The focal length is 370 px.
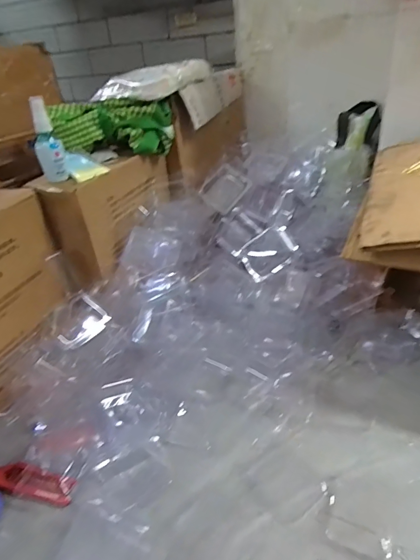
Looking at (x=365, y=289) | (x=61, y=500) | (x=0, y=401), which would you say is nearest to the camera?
(x=61, y=500)

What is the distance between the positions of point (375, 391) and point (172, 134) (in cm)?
55.7

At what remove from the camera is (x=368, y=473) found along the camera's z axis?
0.43 metres

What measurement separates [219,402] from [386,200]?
0.39 meters

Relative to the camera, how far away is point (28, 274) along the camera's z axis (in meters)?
0.57

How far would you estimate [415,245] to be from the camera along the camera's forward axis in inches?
17.36

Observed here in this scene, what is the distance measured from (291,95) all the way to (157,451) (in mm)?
821

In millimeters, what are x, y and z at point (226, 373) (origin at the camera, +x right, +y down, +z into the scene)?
(24, 137, 548)

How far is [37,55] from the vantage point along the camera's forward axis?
722mm

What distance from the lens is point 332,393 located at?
514 millimetres

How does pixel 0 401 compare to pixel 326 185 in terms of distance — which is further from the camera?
pixel 326 185

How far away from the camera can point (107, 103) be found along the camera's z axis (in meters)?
0.67

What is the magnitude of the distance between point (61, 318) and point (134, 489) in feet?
0.94

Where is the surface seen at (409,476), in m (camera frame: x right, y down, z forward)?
(0.227, 0.224, 0.426)

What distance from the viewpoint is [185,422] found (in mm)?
509

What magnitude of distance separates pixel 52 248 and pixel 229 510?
1.484 feet

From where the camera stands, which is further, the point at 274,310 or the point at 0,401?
the point at 274,310

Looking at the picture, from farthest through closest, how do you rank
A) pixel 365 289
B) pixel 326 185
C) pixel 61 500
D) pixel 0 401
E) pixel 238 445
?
pixel 326 185 > pixel 365 289 > pixel 0 401 > pixel 238 445 > pixel 61 500

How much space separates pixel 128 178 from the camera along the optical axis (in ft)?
2.16

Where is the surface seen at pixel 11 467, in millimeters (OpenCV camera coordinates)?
(-247, 233, 467)

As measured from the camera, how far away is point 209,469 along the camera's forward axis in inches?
18.01

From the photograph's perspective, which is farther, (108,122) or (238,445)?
(108,122)

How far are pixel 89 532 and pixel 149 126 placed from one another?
25.00 inches
